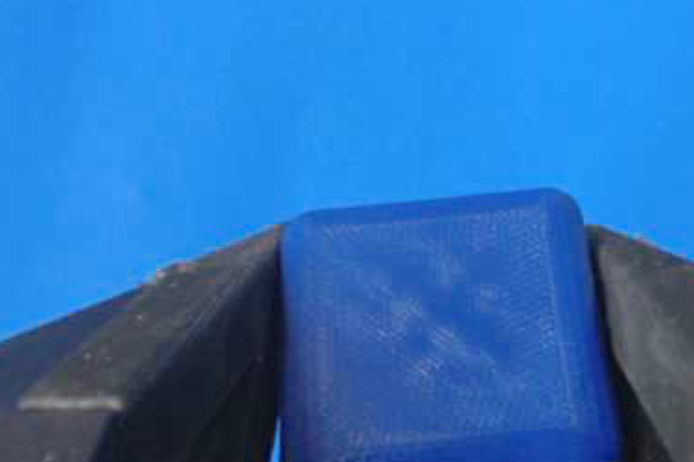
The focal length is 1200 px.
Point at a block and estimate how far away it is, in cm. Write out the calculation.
Pixel: (446, 391)
Edge pixels: (280, 416), (612, 383)
Span in the image = sqrt((612 - 280)^2 + (416 - 383)^2) = 334 px
Physical span: about 3.6 cm
Depth = focal length * physical span / span in the image = 1200 * 3.6 / 334 = 12.9 cm
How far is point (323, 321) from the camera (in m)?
0.13
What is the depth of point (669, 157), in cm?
29.4
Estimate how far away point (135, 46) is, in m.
0.28
